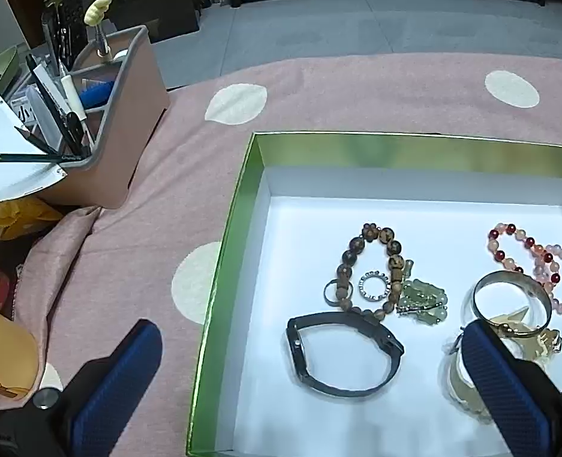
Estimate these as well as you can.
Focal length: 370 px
Report the point-to-point distance between the spot at column 531, row 231 and the spot at column 486, row 214.
(A) 4 centimeters (B) 2 centimeters
Answer: (A)
How far into the scene is the spot at column 245, row 395, counting from the camera?
(A) 40 centimeters (B) 22 centimeters (C) 12 centimeters (D) 72 centimeters
Answer: (B)
Determine the distance from the spot at column 417, row 27 to the spot at column 245, row 395.
(A) 150 centimeters (B) 324 centimeters
Answer: (A)
How far away does the spot at column 486, row 214 sit from the point where this was shot?
(A) 9 centimeters (B) 45 centimeters (C) 16 centimeters (D) 27 centimeters
Answer: (D)
Compute the depth of the spot at column 531, row 231 in camera coordinates.
(A) 25 centimeters (B) 50 centimeters (C) 35 centimeters
Answer: (A)
Find which of the spot at column 174, row 453 and the spot at column 417, row 27 lies farther from the camera.
(A) the spot at column 174, row 453 (B) the spot at column 417, row 27
Answer: (B)
Which is the more distant of the spot at column 386, row 13 and the spot at column 532, row 202?
(A) the spot at column 386, row 13 (B) the spot at column 532, row 202
Answer: (A)
What is the true 3D distance from the spot at column 532, row 202 to the spot at column 174, row 453?
(A) 152 centimeters (B) 34 centimeters (C) 72 centimeters
Answer: (B)
